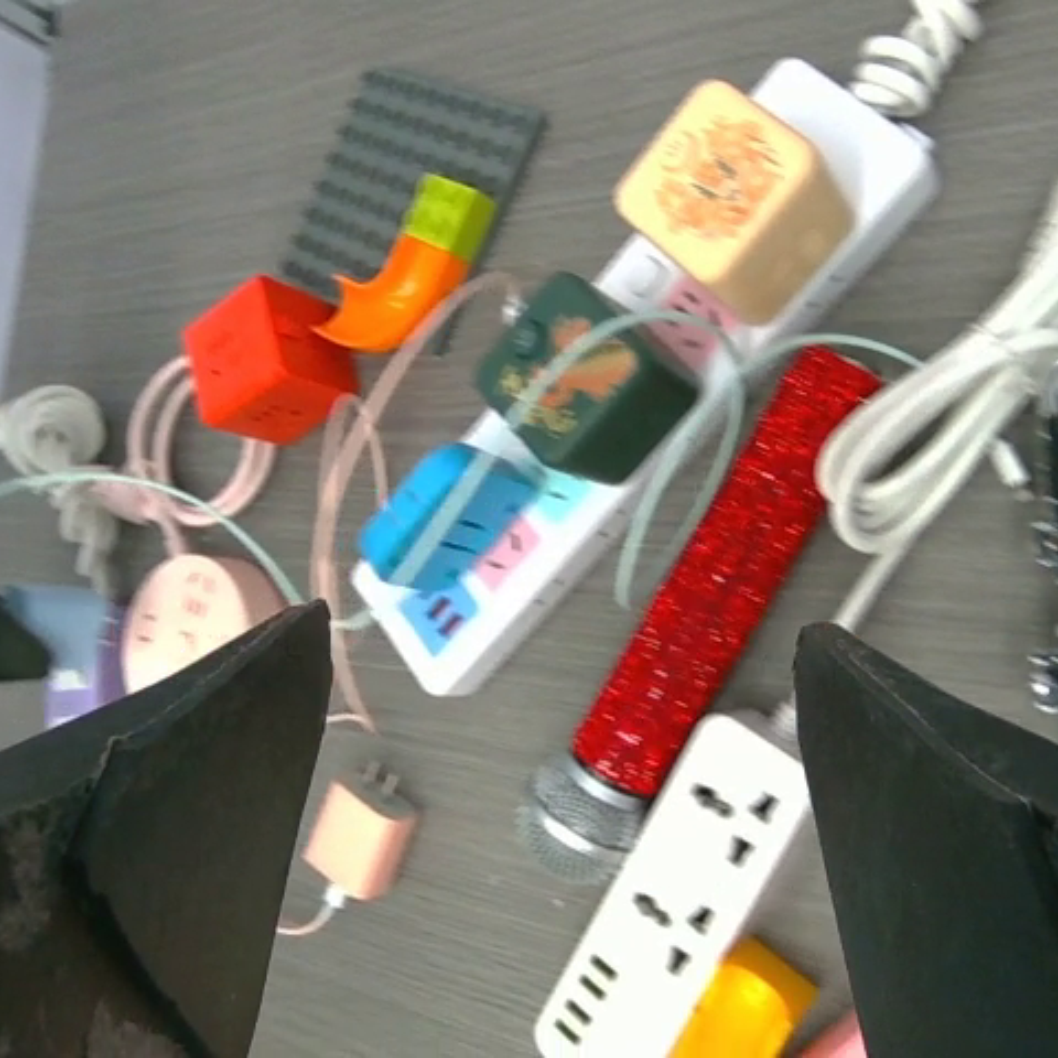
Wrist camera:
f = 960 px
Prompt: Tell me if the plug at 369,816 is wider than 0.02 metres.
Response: yep

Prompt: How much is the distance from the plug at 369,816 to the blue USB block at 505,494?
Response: approx. 0.17 metres

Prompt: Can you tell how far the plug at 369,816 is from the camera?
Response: approx. 0.44 metres

